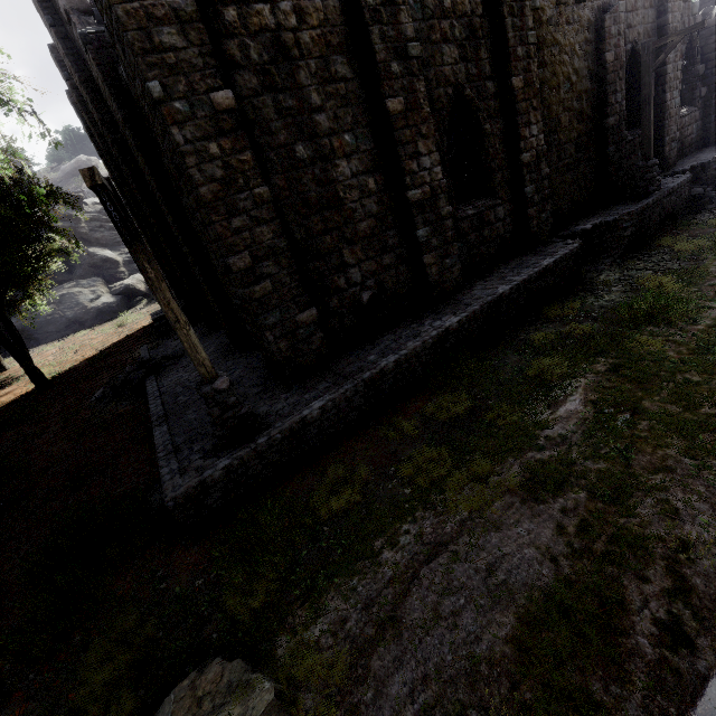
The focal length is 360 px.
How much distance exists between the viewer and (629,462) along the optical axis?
15.7 feet

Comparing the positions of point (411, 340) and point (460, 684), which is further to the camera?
point (411, 340)

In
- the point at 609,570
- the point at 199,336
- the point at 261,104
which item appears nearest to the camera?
the point at 609,570

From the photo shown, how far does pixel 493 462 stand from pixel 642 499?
5.63 feet

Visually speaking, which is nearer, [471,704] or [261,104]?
[471,704]

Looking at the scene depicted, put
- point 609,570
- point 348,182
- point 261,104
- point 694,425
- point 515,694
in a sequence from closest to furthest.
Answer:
1. point 515,694
2. point 609,570
3. point 694,425
4. point 261,104
5. point 348,182

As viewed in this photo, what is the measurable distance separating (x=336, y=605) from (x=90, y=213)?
3946 centimetres

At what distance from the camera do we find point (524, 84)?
10438 millimetres

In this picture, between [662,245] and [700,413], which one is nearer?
[700,413]

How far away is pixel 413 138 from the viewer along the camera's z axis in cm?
873

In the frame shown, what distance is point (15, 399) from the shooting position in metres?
15.5

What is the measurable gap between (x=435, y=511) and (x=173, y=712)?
3.49 metres

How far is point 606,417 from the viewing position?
5.56 m

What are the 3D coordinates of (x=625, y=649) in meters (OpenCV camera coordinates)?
(2.34, 2.54, 3.12)

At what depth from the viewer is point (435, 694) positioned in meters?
3.24

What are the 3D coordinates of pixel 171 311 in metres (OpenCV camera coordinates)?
(-3.19, -0.80, 6.13)

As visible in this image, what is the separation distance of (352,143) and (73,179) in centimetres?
6372

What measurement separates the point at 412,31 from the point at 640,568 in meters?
10.7

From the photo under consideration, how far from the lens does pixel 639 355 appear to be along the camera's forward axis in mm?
6859

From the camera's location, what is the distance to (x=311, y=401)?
295 inches

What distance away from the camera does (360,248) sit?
8977mm

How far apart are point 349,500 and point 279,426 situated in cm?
196

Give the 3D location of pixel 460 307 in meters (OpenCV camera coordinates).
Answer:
(2.72, -1.35, 9.52)
